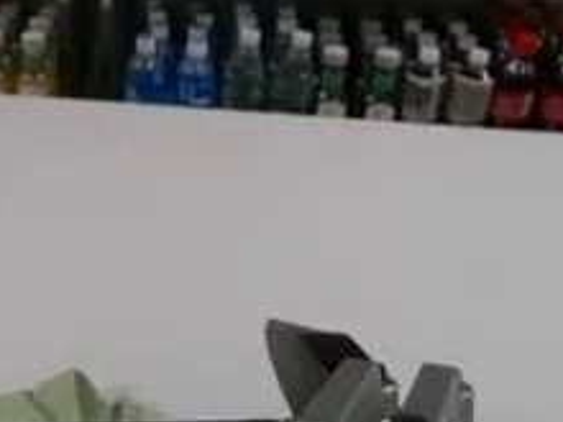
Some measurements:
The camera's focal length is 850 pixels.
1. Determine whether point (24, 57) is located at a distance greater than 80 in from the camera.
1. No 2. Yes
1
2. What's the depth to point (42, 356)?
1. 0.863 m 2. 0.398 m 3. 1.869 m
2
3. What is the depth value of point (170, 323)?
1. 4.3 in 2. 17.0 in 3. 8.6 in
2
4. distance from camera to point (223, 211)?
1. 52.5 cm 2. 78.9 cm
1
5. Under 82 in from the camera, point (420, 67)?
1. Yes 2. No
1
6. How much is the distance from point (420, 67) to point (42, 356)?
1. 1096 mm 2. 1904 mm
1
